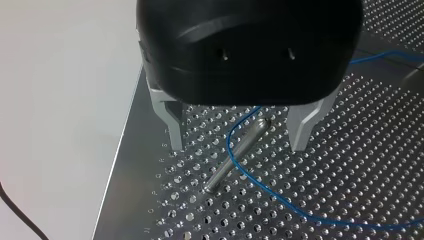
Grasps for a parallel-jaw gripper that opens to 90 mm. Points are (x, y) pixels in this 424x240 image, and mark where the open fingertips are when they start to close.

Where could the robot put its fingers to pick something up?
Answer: [[232, 129], [263, 155]]

